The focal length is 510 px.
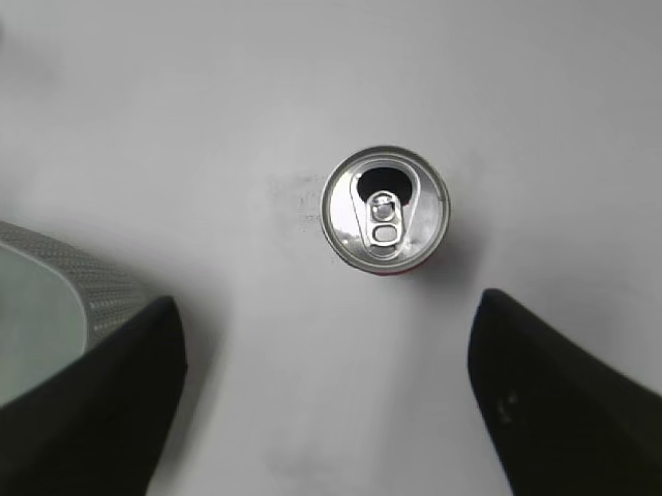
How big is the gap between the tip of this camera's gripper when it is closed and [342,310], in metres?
0.231

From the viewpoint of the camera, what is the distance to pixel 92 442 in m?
0.078

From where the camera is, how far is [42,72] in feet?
1.304

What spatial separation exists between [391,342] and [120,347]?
26.8 centimetres

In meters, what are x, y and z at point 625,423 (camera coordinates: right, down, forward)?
(0.039, 0.026, 0.069)

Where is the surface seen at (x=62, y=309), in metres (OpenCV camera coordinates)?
(-0.199, 0.059, 0.376)

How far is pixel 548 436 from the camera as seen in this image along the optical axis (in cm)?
8.4

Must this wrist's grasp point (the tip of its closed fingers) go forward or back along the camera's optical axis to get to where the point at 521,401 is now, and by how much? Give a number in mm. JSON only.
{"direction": "back", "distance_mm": 27}

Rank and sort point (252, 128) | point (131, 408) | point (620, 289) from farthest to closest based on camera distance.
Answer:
point (252, 128), point (620, 289), point (131, 408)

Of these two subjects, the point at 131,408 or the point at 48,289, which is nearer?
the point at 131,408

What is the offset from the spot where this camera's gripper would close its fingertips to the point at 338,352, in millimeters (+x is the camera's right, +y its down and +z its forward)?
(5, 59, 227)

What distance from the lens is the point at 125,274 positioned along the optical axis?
0.360 meters

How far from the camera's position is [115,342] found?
0.313 feet

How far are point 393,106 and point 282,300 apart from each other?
0.515 ft

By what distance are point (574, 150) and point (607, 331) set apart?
119 millimetres

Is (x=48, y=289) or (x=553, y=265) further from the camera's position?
(x=48, y=289)

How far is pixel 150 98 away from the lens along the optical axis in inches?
15.11

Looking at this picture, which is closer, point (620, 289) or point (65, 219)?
point (620, 289)

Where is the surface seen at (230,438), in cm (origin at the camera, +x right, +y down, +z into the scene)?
(-7.1, 14.5, 35.2)

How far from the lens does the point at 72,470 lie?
0.234 feet

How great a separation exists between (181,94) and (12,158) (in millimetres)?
142

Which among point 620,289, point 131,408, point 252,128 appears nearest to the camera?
point 131,408

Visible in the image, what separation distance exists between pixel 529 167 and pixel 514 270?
7.0 cm

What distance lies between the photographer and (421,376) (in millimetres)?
339

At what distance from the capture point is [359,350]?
1.135ft

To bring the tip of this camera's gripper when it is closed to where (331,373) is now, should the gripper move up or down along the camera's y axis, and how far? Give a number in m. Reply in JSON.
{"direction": "down", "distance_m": 0.073}

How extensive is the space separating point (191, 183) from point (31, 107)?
0.475ft
